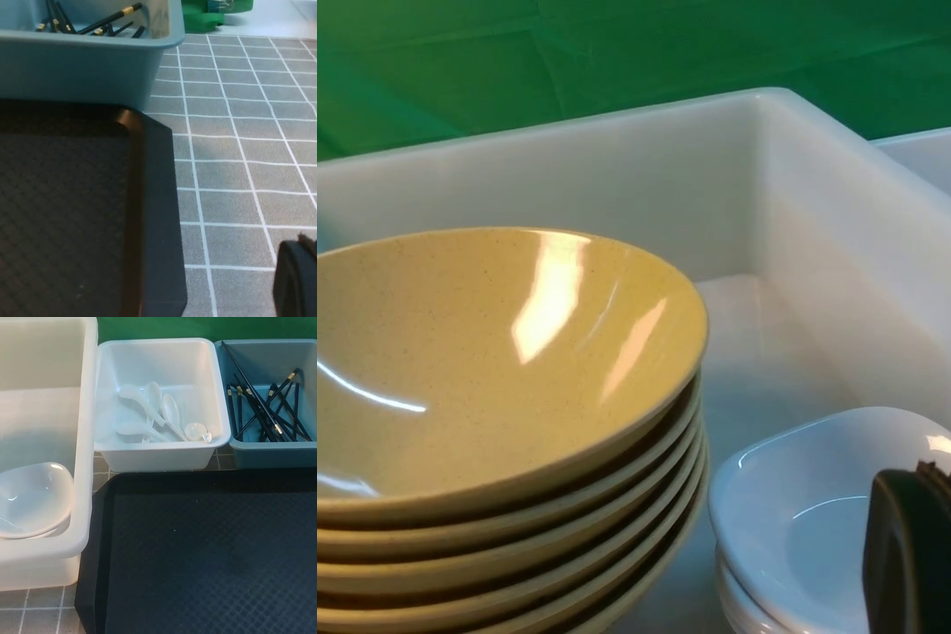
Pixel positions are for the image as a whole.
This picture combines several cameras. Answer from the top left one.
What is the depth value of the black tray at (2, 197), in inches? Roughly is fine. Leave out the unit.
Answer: 12
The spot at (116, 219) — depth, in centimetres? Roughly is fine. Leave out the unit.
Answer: 30
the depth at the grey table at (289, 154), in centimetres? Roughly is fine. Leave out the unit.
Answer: 37
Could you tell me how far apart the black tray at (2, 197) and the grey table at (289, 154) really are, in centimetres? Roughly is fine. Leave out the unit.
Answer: 25
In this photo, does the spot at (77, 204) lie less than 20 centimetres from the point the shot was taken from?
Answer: no
